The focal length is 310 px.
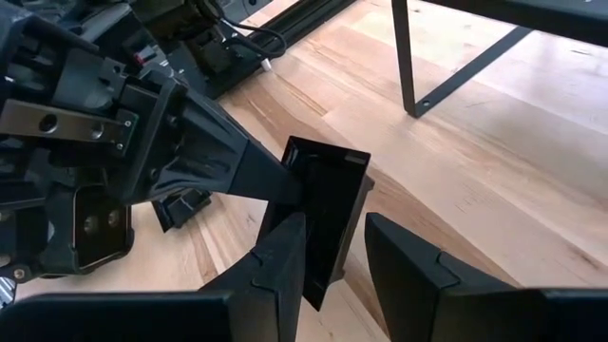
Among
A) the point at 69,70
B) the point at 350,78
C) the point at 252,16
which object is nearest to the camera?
the point at 69,70

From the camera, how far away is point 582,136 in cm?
23.5

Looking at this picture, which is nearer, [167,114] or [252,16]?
[167,114]

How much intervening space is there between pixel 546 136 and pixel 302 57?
31.3 cm

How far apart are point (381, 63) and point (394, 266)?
0.34 meters

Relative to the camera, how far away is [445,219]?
0.772ft

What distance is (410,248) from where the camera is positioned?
0.248 ft

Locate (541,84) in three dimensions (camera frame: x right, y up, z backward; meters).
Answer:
(0.209, 0.079, -0.276)

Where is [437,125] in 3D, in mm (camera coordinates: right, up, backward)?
(120, 42, -290)

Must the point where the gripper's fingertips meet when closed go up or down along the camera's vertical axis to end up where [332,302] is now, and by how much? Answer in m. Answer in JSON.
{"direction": "down", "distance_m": 0.080}

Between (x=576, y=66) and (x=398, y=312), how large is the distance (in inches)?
12.56

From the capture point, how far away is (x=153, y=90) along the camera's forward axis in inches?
5.55

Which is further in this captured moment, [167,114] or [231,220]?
[231,220]

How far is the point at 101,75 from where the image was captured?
0.13 metres

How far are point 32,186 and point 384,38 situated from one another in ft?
1.29

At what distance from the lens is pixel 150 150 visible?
0.13 meters

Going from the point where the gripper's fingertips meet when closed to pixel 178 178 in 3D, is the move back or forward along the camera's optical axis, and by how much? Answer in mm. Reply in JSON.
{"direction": "forward", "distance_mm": 34}

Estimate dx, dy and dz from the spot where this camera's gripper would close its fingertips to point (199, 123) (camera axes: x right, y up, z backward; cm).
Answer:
(-6.2, 4.0, -3.4)

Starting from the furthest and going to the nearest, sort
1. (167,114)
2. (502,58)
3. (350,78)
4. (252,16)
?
(252,16) → (350,78) → (502,58) → (167,114)

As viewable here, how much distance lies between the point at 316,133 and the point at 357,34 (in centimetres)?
18.2

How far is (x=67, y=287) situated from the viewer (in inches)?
13.34

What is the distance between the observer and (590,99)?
0.25 metres

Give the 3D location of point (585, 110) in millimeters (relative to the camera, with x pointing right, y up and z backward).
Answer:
(223, 49, -246)

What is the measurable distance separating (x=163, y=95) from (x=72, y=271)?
92 mm

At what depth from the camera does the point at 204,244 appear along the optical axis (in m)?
0.30

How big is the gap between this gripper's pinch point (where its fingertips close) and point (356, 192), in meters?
0.03

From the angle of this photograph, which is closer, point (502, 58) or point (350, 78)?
point (502, 58)
